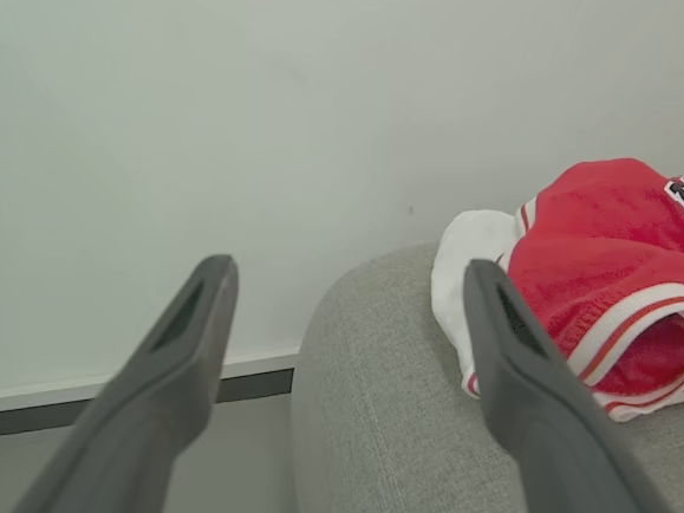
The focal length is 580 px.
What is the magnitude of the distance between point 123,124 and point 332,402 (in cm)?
39.0

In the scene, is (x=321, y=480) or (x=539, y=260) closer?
(x=539, y=260)

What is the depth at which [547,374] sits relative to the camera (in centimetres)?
8.2

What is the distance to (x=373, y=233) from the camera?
0.700m

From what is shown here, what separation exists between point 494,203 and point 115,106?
1.454ft

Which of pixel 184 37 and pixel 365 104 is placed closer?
pixel 184 37

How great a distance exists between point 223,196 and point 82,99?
0.171 m

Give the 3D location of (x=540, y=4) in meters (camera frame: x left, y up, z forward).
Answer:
(-0.210, 0.268, 0.594)

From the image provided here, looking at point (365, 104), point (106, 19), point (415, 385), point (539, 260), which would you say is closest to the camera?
point (539, 260)

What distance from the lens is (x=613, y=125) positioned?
677 mm

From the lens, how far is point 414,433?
11.75 inches

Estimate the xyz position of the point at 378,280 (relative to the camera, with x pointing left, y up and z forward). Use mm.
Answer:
(-27, -18, 421)

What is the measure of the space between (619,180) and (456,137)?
369 mm

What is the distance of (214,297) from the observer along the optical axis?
0.316 feet

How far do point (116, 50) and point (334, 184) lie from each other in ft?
0.863

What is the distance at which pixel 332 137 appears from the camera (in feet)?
2.077

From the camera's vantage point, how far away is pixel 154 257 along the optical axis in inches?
26.37

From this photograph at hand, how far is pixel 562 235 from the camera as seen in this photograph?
0.289m

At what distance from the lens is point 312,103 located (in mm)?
611

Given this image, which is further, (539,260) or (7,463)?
(7,463)

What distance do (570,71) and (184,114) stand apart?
427mm

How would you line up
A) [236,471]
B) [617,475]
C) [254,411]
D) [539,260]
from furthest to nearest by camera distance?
[254,411], [236,471], [539,260], [617,475]

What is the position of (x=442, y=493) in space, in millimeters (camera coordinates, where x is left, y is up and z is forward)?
(-46, -109, 265)
